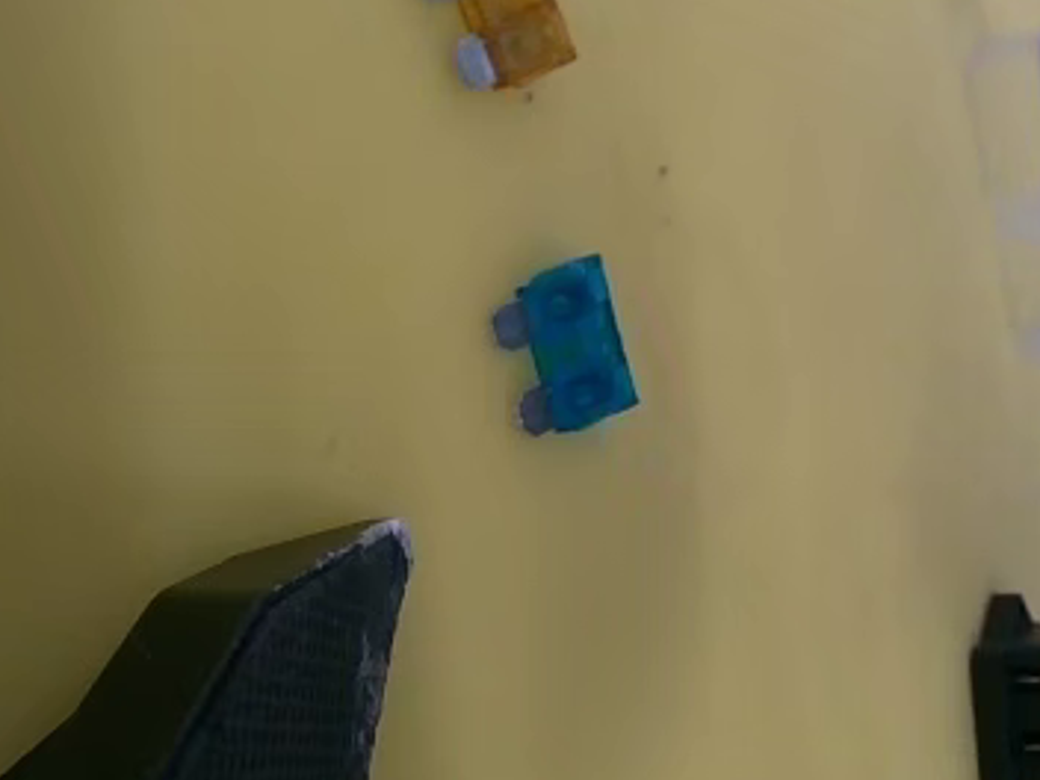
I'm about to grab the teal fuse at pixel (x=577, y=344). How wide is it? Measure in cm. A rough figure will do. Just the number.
1

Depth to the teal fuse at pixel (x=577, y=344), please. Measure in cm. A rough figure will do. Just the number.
13

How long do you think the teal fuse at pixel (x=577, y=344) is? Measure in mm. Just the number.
17

